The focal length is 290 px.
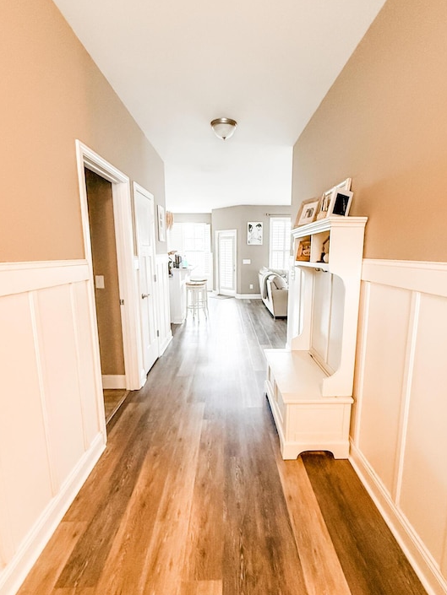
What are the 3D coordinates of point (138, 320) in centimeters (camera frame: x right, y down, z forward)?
(-85, 23, 296)

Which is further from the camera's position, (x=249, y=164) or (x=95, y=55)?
(x=249, y=164)

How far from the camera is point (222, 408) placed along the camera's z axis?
255cm

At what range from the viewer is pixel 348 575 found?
46.3 inches

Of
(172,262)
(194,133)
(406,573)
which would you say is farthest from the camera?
(172,262)

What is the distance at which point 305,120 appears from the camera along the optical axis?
2.83m

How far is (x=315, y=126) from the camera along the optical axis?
8.67ft

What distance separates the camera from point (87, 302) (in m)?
1.93

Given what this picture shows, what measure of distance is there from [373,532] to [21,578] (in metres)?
1.55

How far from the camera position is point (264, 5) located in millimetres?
1533

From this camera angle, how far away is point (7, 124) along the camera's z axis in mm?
1235

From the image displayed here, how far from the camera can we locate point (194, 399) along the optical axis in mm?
2739

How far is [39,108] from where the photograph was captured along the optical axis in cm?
144

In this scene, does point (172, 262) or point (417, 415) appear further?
point (172, 262)

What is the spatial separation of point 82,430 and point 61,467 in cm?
26

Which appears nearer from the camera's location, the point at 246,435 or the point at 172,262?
the point at 246,435

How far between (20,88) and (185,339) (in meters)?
3.69

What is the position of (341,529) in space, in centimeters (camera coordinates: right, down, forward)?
(58, 113, 138)

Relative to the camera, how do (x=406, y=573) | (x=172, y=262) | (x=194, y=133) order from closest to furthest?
(x=406, y=573) < (x=194, y=133) < (x=172, y=262)

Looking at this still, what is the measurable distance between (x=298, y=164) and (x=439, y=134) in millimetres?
2397

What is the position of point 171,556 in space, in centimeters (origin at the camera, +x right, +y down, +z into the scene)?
(-23, 116, 129)

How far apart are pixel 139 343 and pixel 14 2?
94.4 inches

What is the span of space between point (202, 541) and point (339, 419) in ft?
3.43
